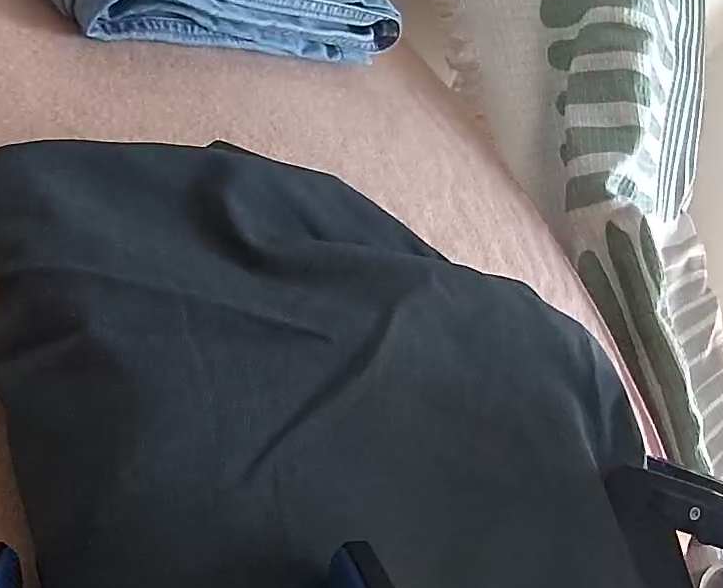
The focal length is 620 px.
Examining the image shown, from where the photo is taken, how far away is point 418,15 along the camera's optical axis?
0.668 meters

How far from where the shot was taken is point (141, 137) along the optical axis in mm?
207

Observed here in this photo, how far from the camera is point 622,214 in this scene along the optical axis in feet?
1.594

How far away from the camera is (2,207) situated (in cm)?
13.3

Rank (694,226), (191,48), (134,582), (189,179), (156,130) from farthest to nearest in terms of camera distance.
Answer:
1. (694,226)
2. (191,48)
3. (156,130)
4. (189,179)
5. (134,582)

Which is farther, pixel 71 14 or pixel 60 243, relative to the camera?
pixel 71 14

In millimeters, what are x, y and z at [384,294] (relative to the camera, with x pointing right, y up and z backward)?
(7, 0, -195)

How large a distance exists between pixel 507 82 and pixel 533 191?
99mm

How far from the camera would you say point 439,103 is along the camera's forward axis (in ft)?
1.545

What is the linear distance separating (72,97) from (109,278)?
0.098 metres

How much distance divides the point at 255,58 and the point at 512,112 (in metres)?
0.296

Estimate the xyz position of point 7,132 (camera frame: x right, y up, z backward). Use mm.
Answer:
(-106, 55, -166)

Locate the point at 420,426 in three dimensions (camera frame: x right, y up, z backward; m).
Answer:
(0.018, -0.038, -0.178)

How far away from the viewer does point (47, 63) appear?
0.654 feet

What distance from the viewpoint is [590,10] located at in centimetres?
48.3

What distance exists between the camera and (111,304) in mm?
134

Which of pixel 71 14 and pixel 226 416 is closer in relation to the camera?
pixel 226 416

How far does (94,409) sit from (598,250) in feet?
1.527

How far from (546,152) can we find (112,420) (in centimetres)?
47.8

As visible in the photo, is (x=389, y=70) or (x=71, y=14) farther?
(x=389, y=70)

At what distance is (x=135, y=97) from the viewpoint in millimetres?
220

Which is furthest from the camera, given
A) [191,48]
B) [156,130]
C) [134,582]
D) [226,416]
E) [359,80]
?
[359,80]

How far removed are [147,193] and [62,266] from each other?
0.132ft
